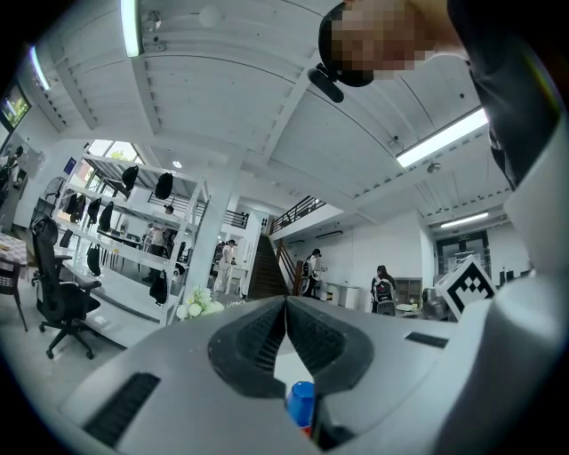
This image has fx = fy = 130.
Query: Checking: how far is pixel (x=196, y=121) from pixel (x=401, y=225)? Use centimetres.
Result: ~422.5 cm
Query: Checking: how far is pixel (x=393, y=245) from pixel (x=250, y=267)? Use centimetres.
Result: ~345.2 cm
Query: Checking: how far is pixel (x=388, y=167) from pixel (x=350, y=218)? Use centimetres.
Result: ~182.9 cm
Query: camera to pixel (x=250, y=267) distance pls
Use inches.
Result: ~129.1 in
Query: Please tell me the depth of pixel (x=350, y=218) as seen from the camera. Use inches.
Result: ~129.4 in
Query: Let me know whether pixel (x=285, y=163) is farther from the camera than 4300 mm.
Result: no
